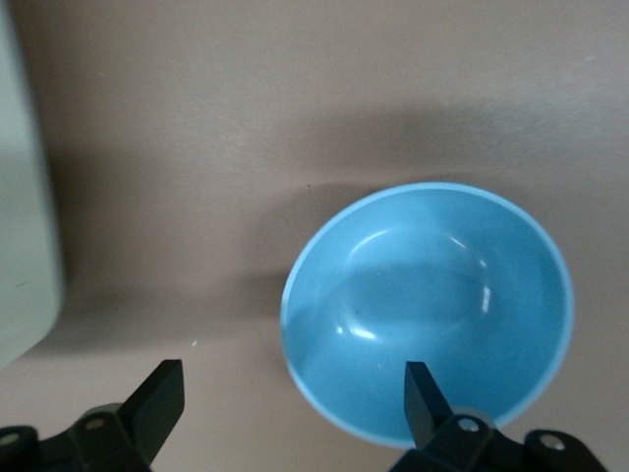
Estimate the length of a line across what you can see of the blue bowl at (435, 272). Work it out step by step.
Actual size ≈ 14.9 cm
Opposite edges: (283, 343), (569, 279)
Apparent size = √((569 − 283)² + (343 − 279)²) = 293 px
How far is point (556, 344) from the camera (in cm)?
18.8
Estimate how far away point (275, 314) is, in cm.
23.2
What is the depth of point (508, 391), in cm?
19.2
